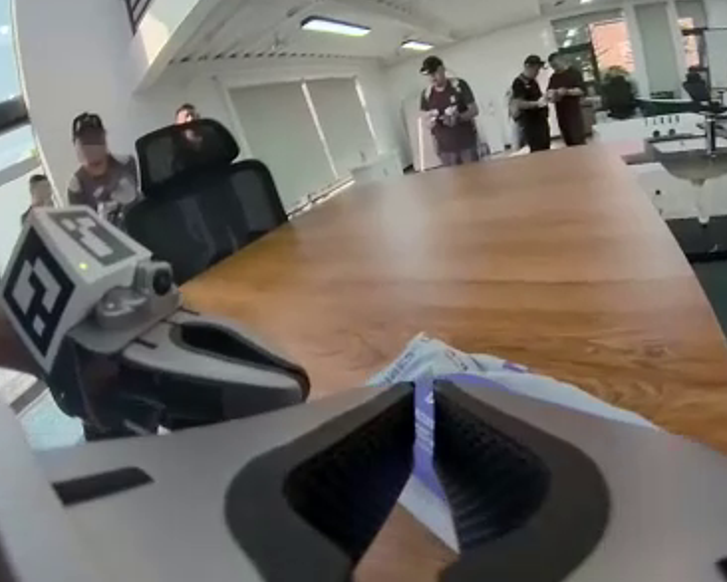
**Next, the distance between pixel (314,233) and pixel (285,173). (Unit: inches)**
Approximately 156.9 in.

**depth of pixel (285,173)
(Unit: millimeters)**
Approximately 4244 mm.

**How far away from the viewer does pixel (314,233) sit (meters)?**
Approximately 0.743 m.

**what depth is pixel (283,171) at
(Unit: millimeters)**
Approximately 4214 mm.

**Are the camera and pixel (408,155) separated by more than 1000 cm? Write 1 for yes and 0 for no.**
0

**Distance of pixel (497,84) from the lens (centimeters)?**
Approximately 395.5 cm.

